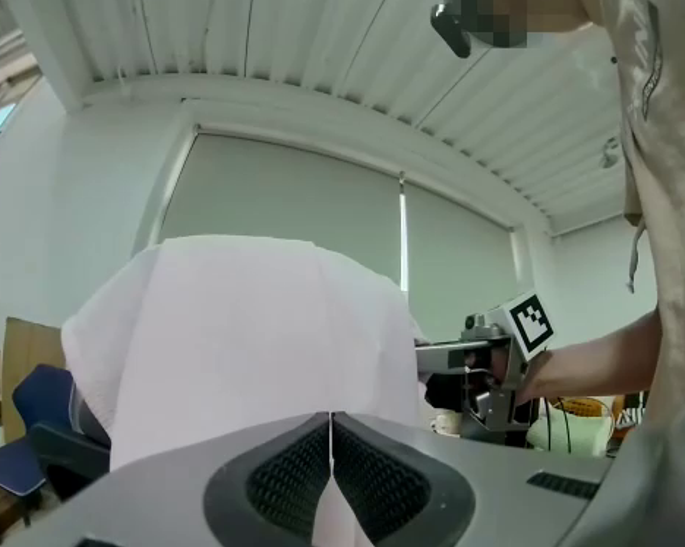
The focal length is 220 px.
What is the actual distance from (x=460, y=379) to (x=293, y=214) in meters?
1.49

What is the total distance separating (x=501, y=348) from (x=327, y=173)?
177.6 cm

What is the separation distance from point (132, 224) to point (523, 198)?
3.81 m

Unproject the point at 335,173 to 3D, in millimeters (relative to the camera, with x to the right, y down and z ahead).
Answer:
(-47, -817, 1748)

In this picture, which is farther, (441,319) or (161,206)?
(441,319)

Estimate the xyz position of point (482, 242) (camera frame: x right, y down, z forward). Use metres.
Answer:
(1.514, -0.372, 2.220)

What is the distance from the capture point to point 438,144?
191.0 cm

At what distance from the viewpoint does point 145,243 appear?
3.374ft

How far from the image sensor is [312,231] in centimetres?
154.5

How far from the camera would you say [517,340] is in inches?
7.39

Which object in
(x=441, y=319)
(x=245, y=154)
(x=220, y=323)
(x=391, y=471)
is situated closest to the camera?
(x=391, y=471)

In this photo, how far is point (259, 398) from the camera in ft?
0.37

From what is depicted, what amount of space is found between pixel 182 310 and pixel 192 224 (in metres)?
1.47

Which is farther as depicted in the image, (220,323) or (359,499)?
(220,323)

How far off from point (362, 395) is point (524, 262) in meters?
3.12

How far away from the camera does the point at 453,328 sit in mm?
1792

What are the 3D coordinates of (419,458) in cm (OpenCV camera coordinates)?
(2.9, 6.5, 6.1)

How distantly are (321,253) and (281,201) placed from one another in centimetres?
149.5

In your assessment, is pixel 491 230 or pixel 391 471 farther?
pixel 491 230

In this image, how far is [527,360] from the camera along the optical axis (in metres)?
0.18

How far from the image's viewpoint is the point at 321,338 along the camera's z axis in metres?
0.14

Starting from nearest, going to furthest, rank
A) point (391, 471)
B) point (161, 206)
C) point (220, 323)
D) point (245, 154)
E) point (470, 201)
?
point (391, 471)
point (220, 323)
point (161, 206)
point (245, 154)
point (470, 201)

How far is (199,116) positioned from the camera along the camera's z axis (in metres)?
1.34
